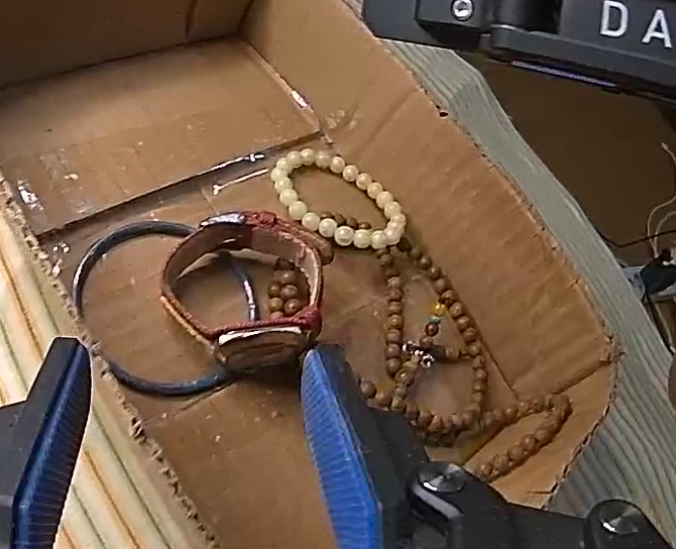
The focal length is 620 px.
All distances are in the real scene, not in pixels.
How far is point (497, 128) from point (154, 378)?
28.3 cm

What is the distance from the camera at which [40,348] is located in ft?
0.651

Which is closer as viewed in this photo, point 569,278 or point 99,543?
point 99,543

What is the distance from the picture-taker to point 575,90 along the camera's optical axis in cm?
122.4

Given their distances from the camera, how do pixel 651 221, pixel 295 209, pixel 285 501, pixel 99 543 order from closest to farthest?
pixel 99 543 → pixel 285 501 → pixel 295 209 → pixel 651 221

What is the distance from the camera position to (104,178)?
236mm

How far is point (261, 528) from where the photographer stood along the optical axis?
0.657ft

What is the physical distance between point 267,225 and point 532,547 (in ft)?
0.571

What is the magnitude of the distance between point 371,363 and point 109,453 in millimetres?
107

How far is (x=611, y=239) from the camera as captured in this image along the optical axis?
999 millimetres

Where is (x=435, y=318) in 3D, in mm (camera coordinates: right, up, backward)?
(42, -19, -264)

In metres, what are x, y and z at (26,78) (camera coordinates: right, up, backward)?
(-0.135, 0.086, -0.239)

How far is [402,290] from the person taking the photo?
271 mm

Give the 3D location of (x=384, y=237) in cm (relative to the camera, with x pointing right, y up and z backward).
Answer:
(2.0, 1.5, -26.1)

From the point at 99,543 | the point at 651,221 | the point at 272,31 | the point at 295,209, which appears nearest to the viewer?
the point at 99,543

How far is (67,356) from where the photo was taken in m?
0.101

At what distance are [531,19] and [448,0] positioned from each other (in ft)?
0.138

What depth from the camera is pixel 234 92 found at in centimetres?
29.2

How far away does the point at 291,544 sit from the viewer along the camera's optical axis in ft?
0.664

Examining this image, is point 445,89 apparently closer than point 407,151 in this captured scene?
No

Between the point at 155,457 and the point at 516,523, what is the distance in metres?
0.093

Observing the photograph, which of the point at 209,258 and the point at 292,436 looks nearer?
the point at 292,436

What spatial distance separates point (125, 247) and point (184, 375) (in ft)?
0.182
